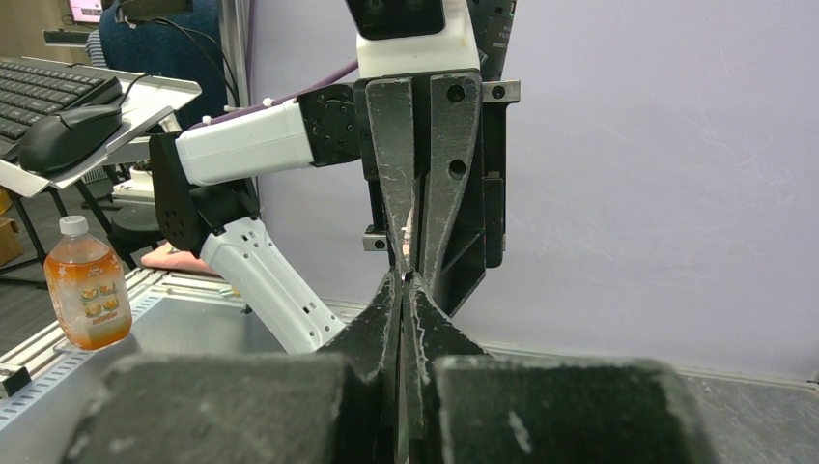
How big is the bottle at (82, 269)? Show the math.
True size ≈ 19.9 cm
Opposite edges: (68, 217), (104, 346)
Apparent size = √((104 - 68)² + (346 - 217)²) = 134 px
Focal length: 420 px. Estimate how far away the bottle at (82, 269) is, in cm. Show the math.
Distance from the camera = focal length × true size / apparent size = 420 × 19.9 / 134 = 62.4 cm
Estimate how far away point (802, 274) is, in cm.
64.9
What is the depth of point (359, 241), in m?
0.733
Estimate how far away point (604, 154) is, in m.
0.620
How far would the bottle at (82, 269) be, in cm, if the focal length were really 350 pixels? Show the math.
Distance from the camera = focal length × true size / apparent size = 350 × 19.9 / 134 = 52.0 cm
